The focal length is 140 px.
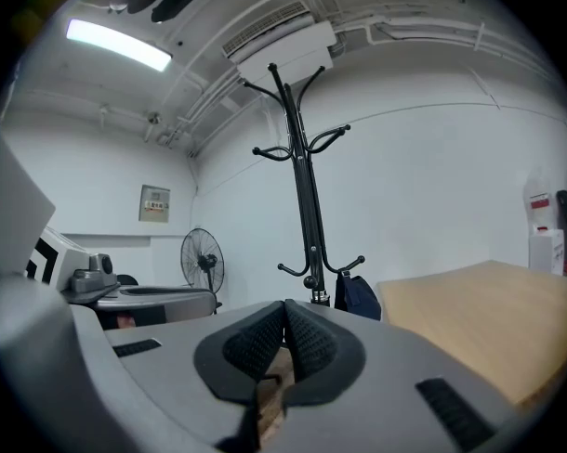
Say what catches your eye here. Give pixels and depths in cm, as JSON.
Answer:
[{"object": "stand", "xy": [303, 206], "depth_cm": 38.4}]

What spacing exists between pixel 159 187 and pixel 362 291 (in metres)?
2.994

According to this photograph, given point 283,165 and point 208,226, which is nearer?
point 283,165

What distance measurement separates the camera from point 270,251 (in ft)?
5.079

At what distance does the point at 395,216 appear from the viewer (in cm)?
100.1

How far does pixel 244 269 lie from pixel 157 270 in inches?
60.79

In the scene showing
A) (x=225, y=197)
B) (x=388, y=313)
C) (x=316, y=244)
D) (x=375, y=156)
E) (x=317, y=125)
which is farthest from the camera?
(x=225, y=197)

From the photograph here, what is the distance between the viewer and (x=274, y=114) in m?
1.711

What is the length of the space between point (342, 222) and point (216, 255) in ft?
5.074

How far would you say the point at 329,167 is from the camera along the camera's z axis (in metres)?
1.312

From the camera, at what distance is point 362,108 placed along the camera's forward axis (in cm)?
116.2

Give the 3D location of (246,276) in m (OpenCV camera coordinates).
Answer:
(-0.461, 0.626, 1.687)

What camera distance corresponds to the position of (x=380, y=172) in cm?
108.1

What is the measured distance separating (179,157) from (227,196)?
5.272 ft

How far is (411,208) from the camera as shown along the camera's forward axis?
939 millimetres

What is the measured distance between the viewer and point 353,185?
1191 mm

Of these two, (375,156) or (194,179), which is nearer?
(375,156)

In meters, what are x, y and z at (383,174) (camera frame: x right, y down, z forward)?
(0.885, -0.469, 1.069)
